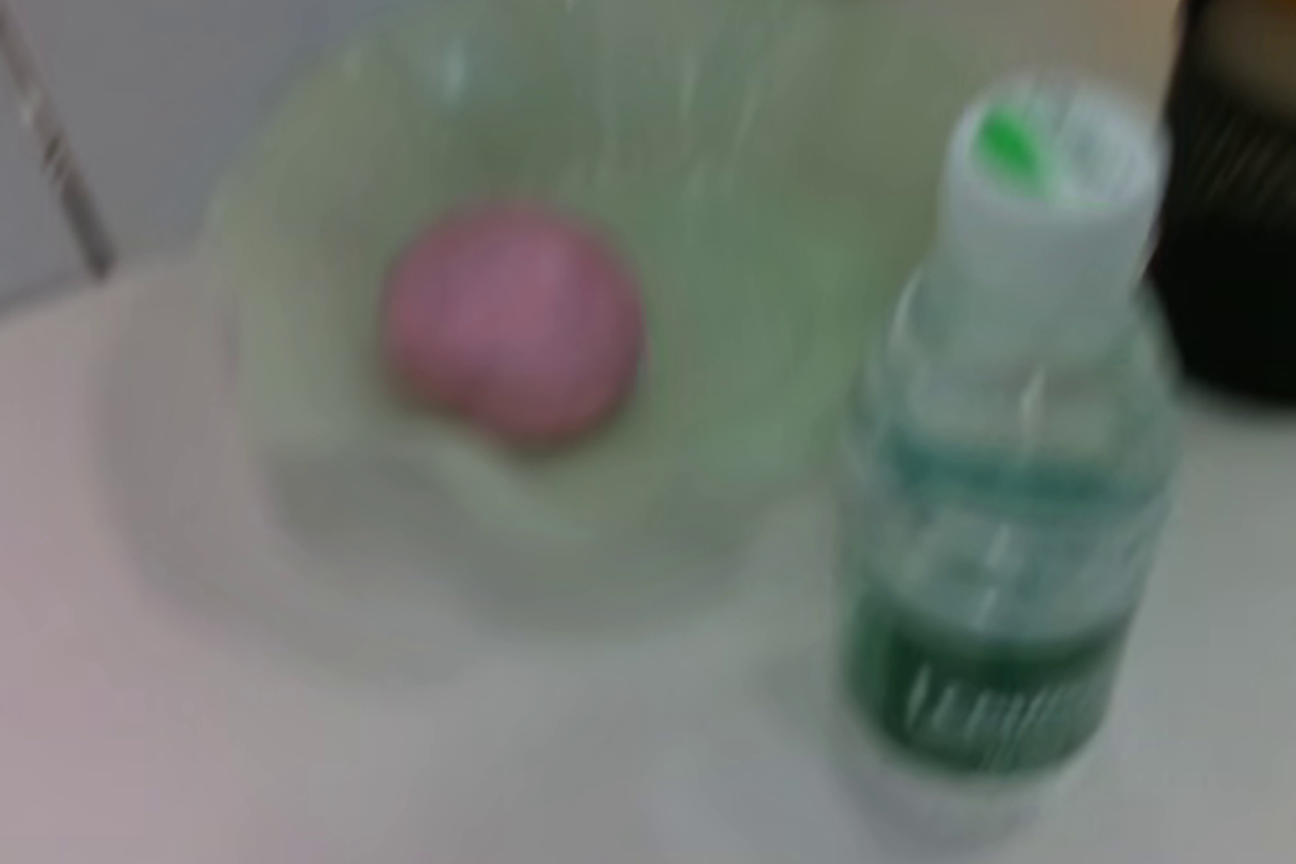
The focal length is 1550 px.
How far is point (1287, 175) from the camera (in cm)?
36.8
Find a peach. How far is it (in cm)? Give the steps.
Location: (509, 320)
Edges: (385, 296), (639, 353)
Apparent span = sqrt((639 - 385)**2 + (353 - 296)**2) = 260 px
Actual span ~ 6.5 cm
Depth = focal length * actual span / apparent span = 1550 * 6.5 / 260 = 38.8 cm
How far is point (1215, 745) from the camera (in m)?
0.354
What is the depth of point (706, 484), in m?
0.403
